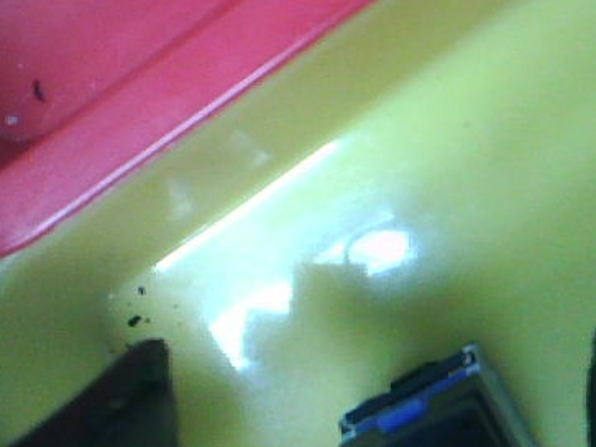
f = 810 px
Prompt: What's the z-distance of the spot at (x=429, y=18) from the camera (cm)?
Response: That's 15 cm.

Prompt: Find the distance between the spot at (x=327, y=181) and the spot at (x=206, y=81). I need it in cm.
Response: It comes to 4 cm.

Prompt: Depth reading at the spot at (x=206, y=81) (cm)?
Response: It's about 15 cm away.

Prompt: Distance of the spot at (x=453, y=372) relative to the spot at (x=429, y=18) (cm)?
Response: approx 7 cm

